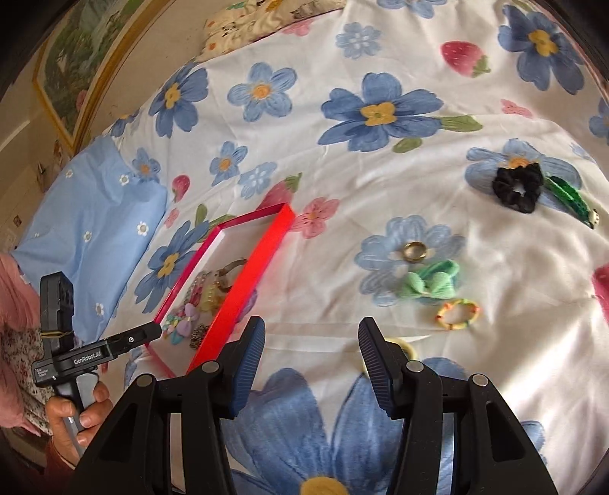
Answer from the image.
**Checking: how far is pixel (258, 384) from my camera right now?**
19 centimeters

**Measure how far pixel (504, 192) and pixel (258, 384) are from each other.**
30 centimeters

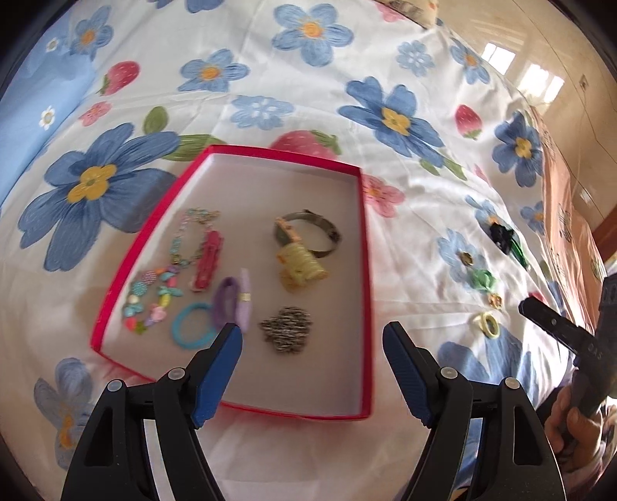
**Checking: how far is pixel (189, 347) from my camera right now?**
16 centimeters

**Measure how far pixel (299, 466) and pixel (447, 202) are from each other.**
40 centimeters

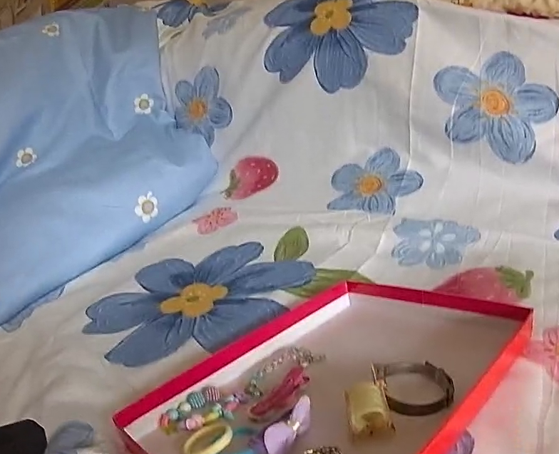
**Checking: how far is pixel (446, 360) from my camera right now?**
32 centimeters

**Measure how far pixel (342, 107) and pixel (170, 339) are from each other.**
45 centimeters

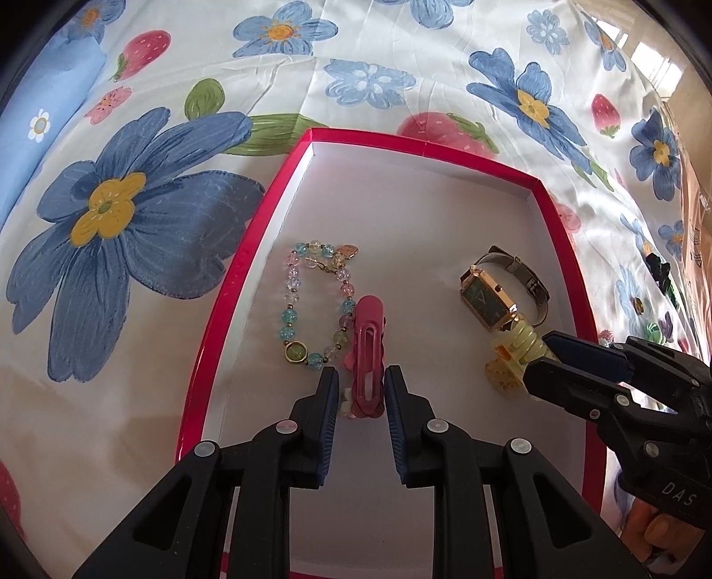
**Checking: how far is pixel (549, 438) from my camera right now?**
12 centimeters

**Measure how far pixel (479, 185) and pixel (226, 236) are from each other.**
21 centimeters

